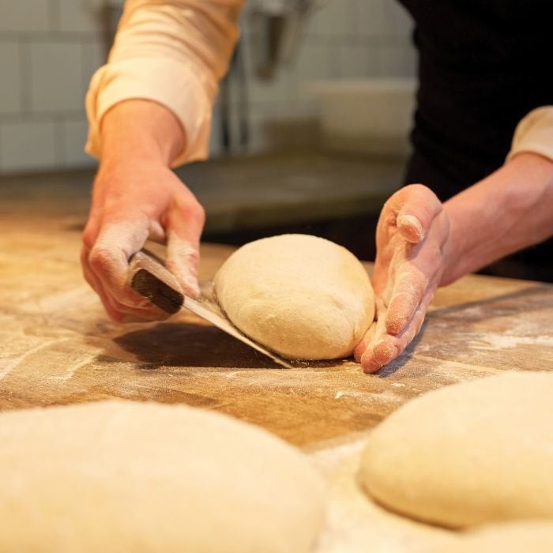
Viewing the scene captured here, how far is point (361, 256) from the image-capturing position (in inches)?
67.4

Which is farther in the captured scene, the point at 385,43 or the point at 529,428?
the point at 385,43

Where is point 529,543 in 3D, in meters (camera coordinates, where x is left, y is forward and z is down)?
(-0.15, 0.48, 0.15)

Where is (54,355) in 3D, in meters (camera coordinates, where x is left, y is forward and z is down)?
(0.26, 0.97, 0.09)

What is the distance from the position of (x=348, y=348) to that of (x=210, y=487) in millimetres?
430

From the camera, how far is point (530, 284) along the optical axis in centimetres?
133

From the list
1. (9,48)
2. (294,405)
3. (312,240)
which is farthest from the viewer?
(9,48)

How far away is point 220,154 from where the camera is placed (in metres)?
2.95

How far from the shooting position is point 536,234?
125 cm

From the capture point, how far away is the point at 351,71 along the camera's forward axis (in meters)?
3.33

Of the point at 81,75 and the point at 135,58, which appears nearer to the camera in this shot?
the point at 135,58

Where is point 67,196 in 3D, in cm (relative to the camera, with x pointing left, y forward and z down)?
(52, 208, -20)

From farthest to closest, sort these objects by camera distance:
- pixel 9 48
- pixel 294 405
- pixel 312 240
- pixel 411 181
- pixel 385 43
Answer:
pixel 385 43 > pixel 9 48 > pixel 411 181 > pixel 312 240 > pixel 294 405

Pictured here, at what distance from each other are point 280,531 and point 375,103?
7.30 ft

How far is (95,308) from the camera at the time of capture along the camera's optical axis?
3.90ft

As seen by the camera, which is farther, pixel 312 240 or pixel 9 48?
pixel 9 48

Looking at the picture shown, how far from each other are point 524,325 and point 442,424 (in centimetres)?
49

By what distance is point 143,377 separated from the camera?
89cm

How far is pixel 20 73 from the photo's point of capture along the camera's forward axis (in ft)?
8.02

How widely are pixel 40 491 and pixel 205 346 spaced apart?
48cm

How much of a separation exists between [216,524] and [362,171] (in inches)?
81.6

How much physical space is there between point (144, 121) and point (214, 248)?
13.7 inches

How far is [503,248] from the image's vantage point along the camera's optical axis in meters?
1.23
